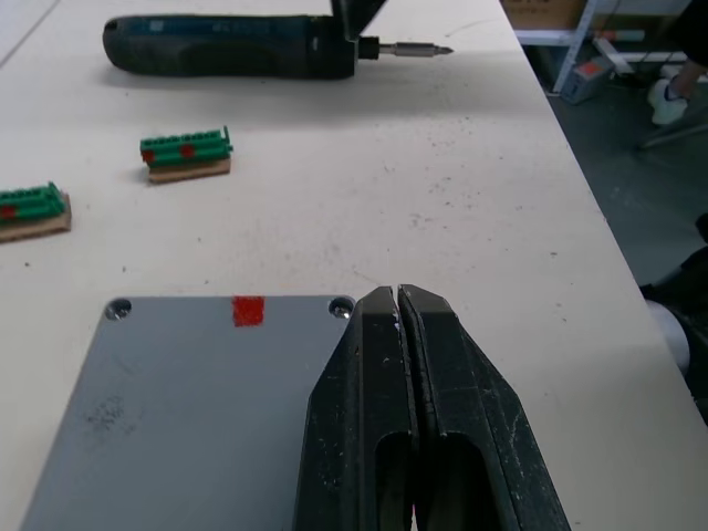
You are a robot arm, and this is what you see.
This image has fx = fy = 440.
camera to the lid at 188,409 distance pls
Approximately 0.115m

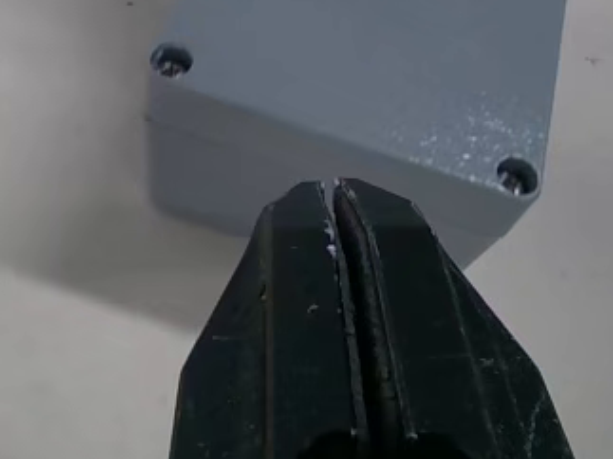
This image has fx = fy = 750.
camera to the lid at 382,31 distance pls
Approximately 0.144m

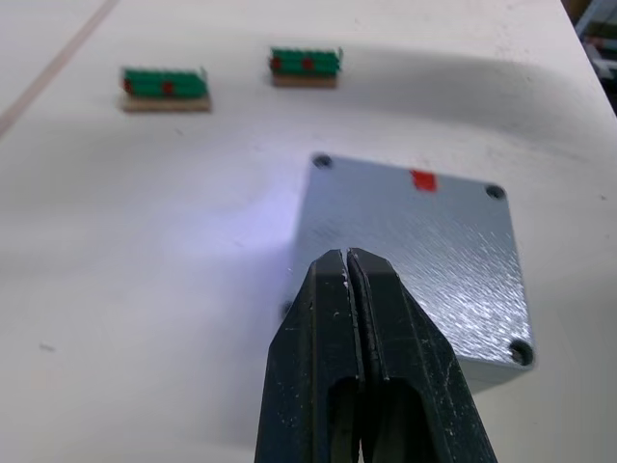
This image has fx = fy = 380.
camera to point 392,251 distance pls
Approximately 0.123m

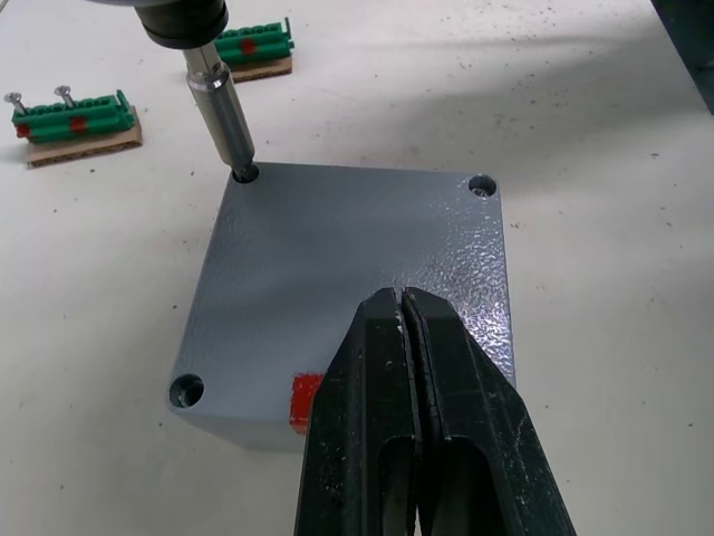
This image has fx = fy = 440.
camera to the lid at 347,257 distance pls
Approximately 0.109m

